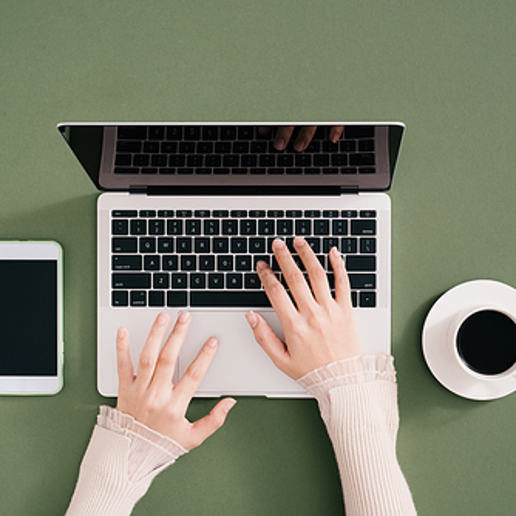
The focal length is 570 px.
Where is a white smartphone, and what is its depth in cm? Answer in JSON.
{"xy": [23, 317], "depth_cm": 60.2}
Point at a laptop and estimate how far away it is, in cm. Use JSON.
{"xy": [229, 227], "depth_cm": 58.3}
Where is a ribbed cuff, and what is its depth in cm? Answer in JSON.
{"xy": [346, 376], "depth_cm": 56.1}
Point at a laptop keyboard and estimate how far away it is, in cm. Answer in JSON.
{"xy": [229, 254], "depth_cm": 58.2}
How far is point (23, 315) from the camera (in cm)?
60.2
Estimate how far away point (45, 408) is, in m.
0.608
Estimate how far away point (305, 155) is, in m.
0.540
